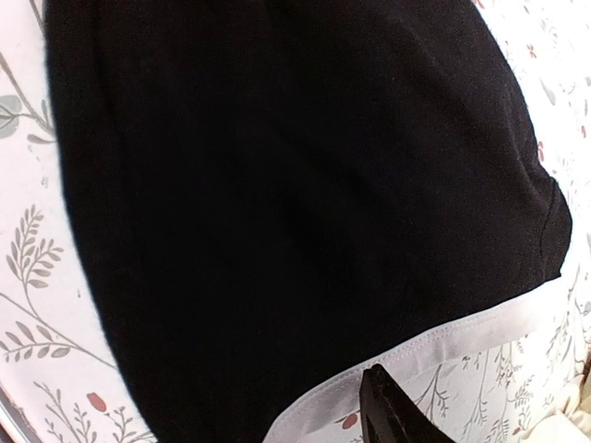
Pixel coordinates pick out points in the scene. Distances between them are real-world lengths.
distance pixel column 504, row 137 to pixel column 173, row 220:
14 cm
foreground pick, pixel column 504, row 137 vs pixel column 143, row 198:
pixel column 143, row 198
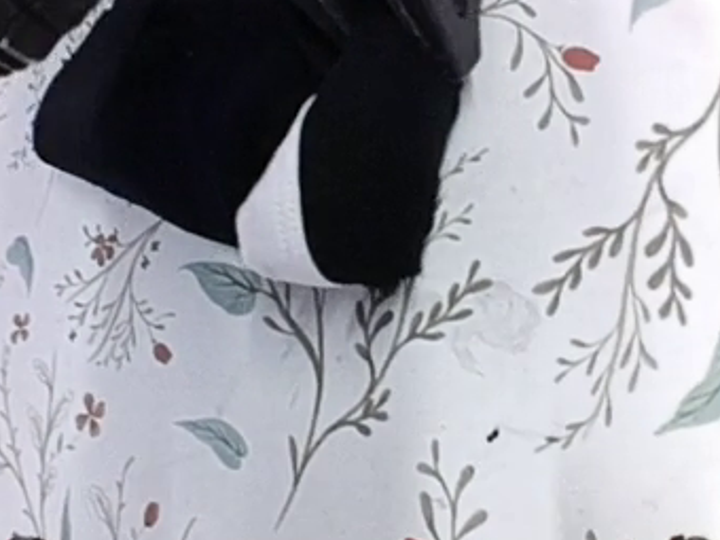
distance pixel column 223, row 128 to pixel column 479, row 106:
7 cm
foreground pick, pixel column 479, row 106 vs pixel column 15, row 210:
pixel column 479, row 106
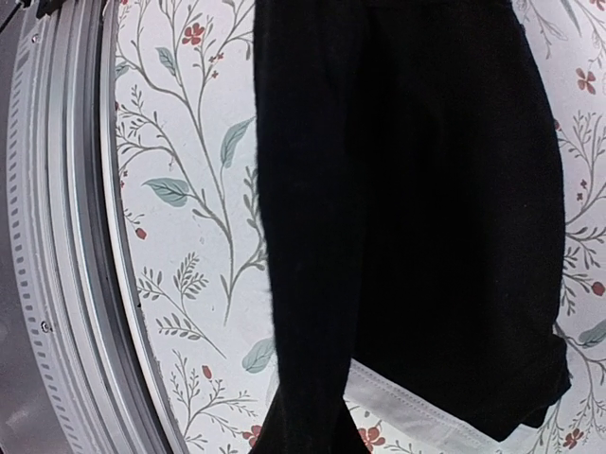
distance pixel column 517, row 33 to pixel column 210, row 74:
16 cm
foreground pick, pixel column 175, row 398 vs pixel column 517, row 33:
pixel column 517, row 33
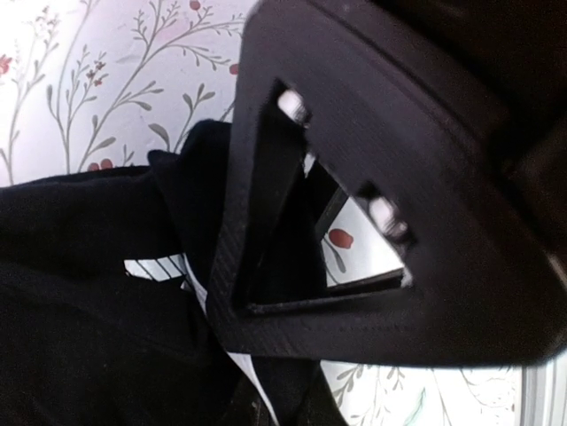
distance pixel column 155, row 322 to pixel column 396, row 395:
10 cm
